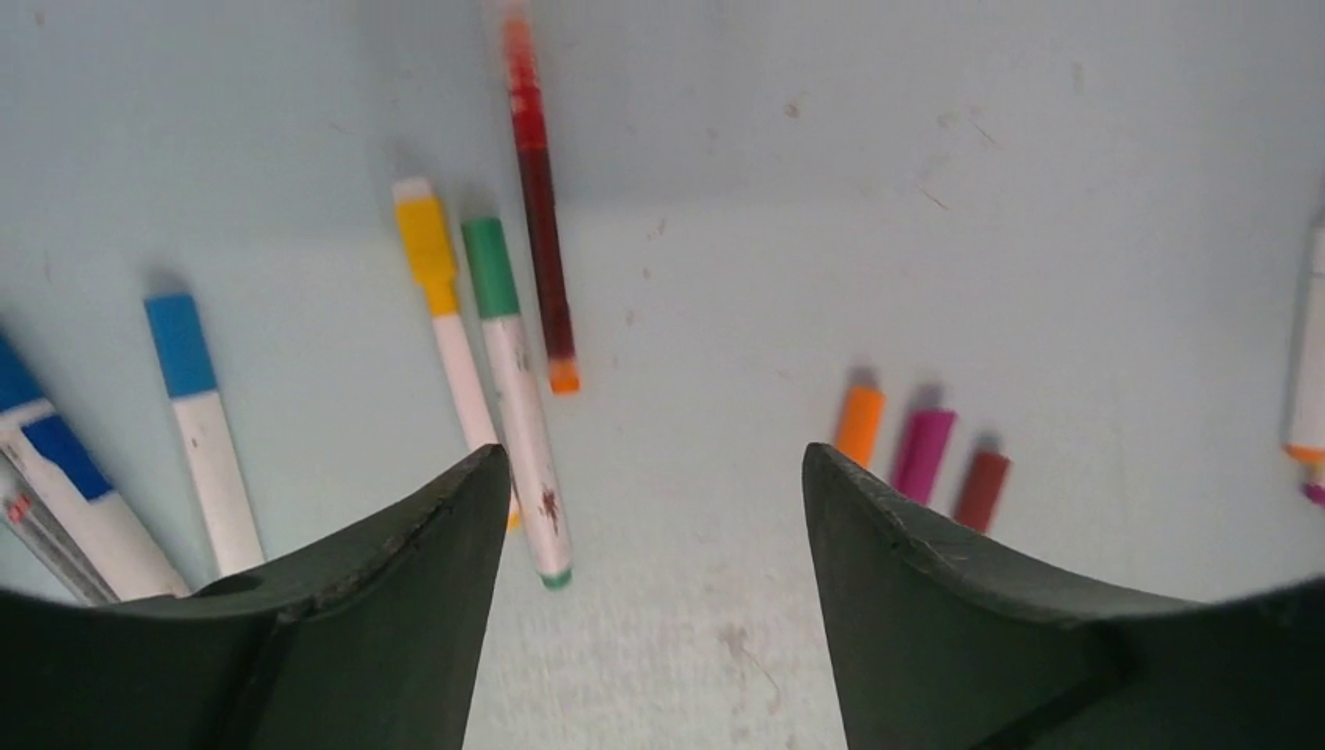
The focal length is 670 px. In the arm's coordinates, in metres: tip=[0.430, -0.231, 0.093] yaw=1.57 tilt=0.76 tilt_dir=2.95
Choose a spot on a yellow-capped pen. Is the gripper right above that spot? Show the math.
Yellow-capped pen: pixel (421, 217)
Spot straight below the gripper: (619, 396)
Offset right in the picture ≈ -0.059 m
Offset up in the picture ≈ 0.057 m
Picture right, in the arm's axes = (cos(yaw), sin(yaw)) = (cos(1.57), sin(1.57)) = (0.001, 1.000)
Picture up, in the arm's axes = (-sin(yaw), cos(yaw)) = (-1.000, 0.001)
Move = offset right * picture right + offset up * picture up = -0.059 * (0.001, 1.000) + 0.057 * (-1.000, 0.001) = (-0.057, -0.059) m
New position = tip + move = (0.430, -0.231) + (-0.057, -0.059) = (0.373, -0.290) m
Distance to move = sqrt((-0.057)^2 + (-0.059)^2) = 0.082 m
Lined up (within 0.02 m)? 0.082 >= 0.02, so no
